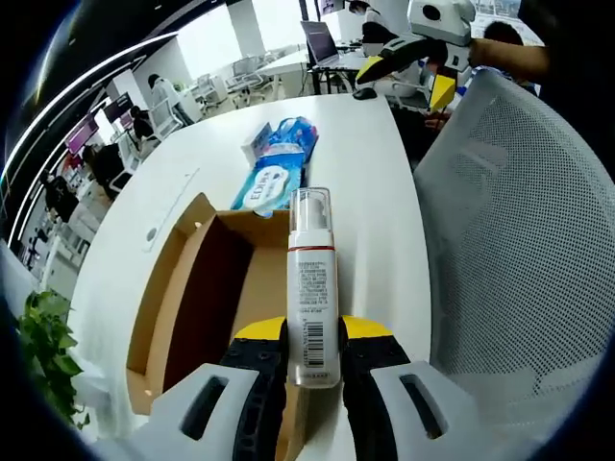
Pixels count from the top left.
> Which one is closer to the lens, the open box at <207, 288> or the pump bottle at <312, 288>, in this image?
the pump bottle
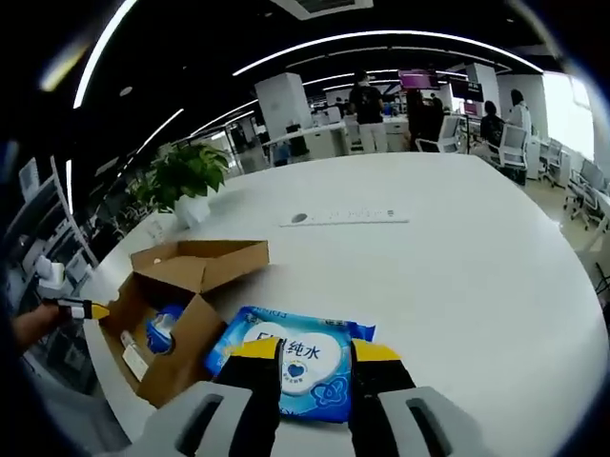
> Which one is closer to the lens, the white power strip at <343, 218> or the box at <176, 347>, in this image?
the box
